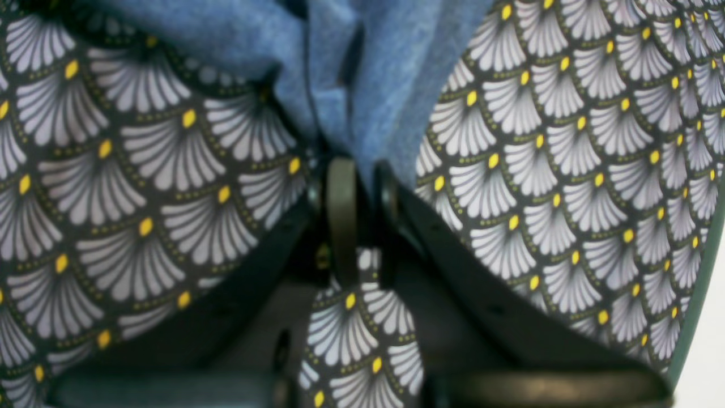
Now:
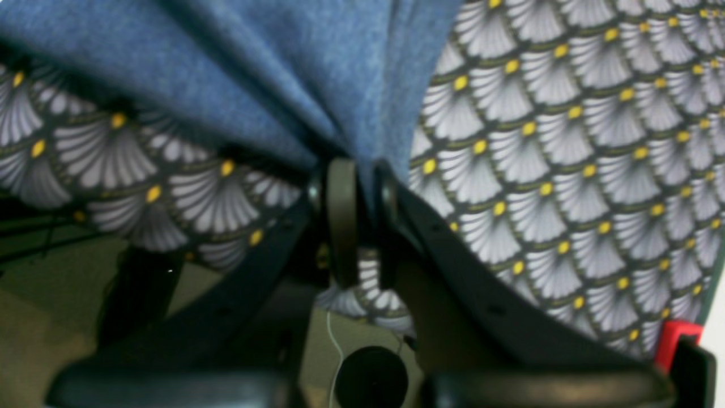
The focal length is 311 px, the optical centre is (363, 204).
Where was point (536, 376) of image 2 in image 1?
on the gripper
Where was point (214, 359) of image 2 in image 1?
on the gripper
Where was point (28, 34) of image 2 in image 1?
out of view
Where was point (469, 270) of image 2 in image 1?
on the gripper
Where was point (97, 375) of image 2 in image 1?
on the gripper
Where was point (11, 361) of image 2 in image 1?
out of view
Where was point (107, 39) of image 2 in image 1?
out of view
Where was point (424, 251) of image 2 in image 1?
on the gripper
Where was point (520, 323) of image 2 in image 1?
on the gripper
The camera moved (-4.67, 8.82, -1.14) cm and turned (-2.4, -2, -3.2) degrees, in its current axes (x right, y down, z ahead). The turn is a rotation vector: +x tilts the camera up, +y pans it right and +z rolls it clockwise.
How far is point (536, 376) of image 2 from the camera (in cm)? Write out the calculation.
In image 1: it moves with the camera, so can't triangulate
Depth by eye ≈ 4.0 cm
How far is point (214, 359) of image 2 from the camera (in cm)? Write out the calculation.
In image 1: it moves with the camera, so can't triangulate
Depth by eye ≈ 4.8 cm
